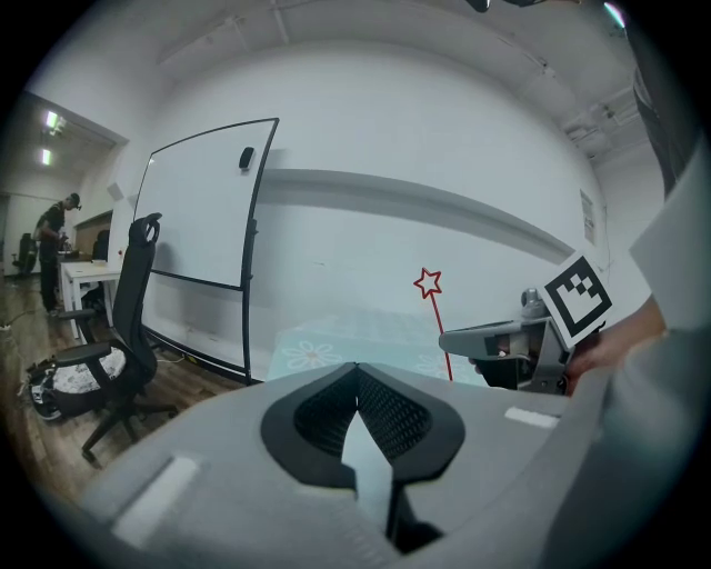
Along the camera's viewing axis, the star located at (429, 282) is one hundred one centimetres out.
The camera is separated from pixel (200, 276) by sixty-eight centimetres.
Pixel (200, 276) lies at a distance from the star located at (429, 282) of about one hundred thirty-one centimetres.
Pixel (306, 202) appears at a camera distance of ninety-six centimetres.
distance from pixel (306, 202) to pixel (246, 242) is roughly forty-six centimetres
